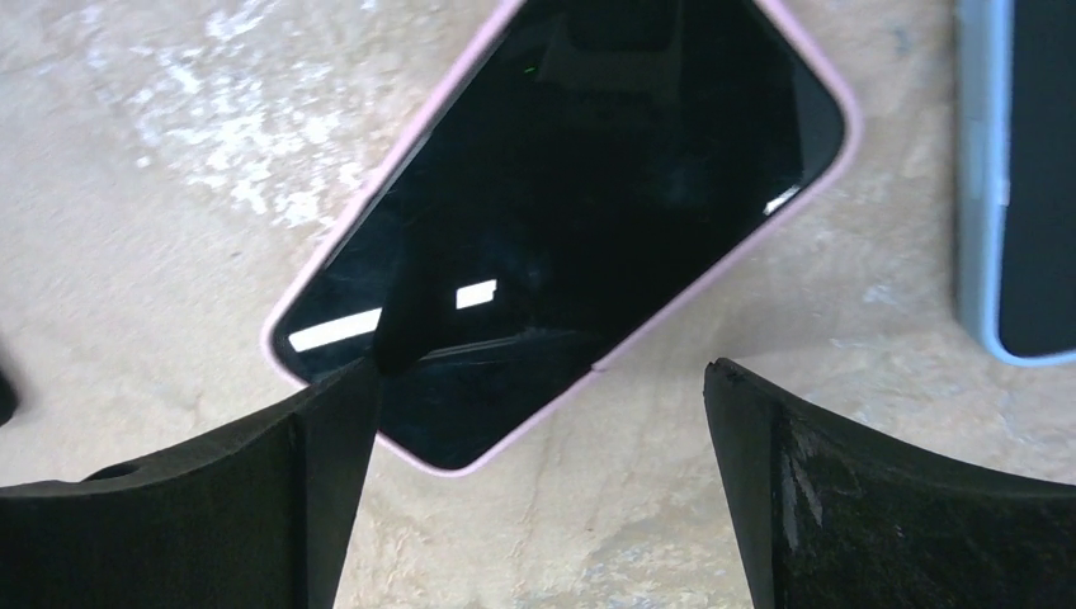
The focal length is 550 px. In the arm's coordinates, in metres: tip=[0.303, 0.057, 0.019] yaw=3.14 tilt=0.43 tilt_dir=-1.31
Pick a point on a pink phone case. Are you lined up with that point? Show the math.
Pink phone case: at (397, 151)
Spot straight below the gripper: (546, 353)
Offset right in the image ≈ -0.037 m
Offset up in the image ≈ 0.055 m
Image right, in the arm's axes = (cos(yaw), sin(yaw)) = (cos(3.14), sin(3.14)) = (-1.000, 0.002)
Image up, in the arm's axes = (-sin(yaw), cos(yaw)) = (-0.002, -1.000)
Move = offset right × image right + offset up × image up = -0.037 × (-1.000, 0.002) + 0.055 × (-0.002, -1.000) = (0.037, -0.055) m
New position = tip + move = (0.303, 0.057) + (0.037, -0.055) = (0.340, 0.002) m
Length of the move = √(0.037² + (-0.055)²) = 0.066 m
Lined up (within 0.02 m)? 0.066 ≥ 0.02, so no
